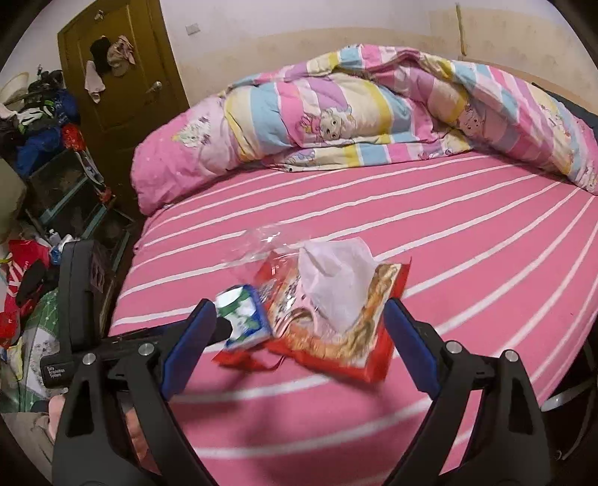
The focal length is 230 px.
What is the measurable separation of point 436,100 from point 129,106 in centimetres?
174.9

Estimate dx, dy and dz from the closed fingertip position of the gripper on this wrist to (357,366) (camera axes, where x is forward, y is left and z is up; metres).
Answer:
(0.029, -0.044, -0.063)

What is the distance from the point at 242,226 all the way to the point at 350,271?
239 mm

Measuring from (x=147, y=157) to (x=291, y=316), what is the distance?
596mm

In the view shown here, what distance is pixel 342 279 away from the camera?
23.3 cm

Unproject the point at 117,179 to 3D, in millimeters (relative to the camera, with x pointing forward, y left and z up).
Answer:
(1367, 1455, 485)

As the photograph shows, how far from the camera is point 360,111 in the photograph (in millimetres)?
470

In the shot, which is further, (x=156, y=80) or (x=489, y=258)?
(x=156, y=80)

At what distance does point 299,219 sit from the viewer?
0.39 meters

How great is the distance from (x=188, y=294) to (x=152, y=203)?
0.37 m

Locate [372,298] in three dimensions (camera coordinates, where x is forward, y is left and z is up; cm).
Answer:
(20.0, -6.5, -5.3)

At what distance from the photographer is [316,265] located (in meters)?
0.26

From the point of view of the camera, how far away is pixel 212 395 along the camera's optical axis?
0.642ft

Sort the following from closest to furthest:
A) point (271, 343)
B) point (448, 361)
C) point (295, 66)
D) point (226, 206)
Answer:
point (448, 361), point (271, 343), point (226, 206), point (295, 66)

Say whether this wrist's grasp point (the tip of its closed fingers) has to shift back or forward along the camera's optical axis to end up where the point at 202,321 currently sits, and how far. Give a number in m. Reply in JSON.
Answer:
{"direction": "back", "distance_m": 0.032}

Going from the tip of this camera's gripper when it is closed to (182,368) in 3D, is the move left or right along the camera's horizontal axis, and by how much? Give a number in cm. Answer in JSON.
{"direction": "left", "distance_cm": 4.7}

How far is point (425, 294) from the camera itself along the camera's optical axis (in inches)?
9.57

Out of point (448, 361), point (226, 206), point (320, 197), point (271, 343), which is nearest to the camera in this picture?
point (448, 361)

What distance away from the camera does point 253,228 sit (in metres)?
0.39

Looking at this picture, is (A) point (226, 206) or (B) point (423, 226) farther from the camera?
(A) point (226, 206)

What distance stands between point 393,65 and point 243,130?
0.42 metres

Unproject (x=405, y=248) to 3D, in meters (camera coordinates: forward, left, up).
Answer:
(0.303, -0.149, -0.011)

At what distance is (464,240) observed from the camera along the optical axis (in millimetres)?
287

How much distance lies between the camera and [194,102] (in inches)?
49.54

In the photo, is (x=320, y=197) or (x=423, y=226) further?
(x=320, y=197)

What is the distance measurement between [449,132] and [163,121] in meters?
1.62

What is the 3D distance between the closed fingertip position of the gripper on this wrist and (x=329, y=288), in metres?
0.11
